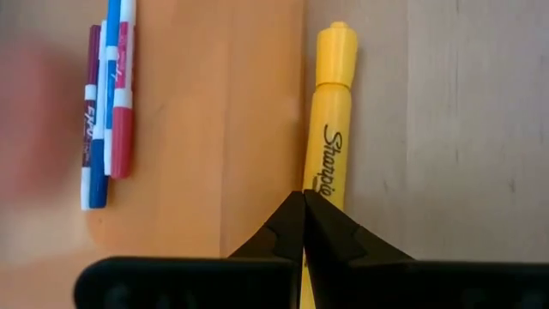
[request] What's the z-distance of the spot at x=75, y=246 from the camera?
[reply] 8.1 in
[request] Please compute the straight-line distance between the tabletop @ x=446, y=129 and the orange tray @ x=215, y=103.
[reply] 4.6 in
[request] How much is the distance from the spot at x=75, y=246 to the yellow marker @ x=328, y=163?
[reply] 8.0 in
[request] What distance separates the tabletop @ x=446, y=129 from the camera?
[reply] 4.3 in
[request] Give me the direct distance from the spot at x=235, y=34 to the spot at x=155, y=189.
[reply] 4.2 in
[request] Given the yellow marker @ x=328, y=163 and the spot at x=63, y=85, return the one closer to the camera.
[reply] the yellow marker @ x=328, y=163
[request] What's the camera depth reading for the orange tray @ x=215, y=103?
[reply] 6.4 in
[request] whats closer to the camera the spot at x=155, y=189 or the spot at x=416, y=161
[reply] the spot at x=416, y=161
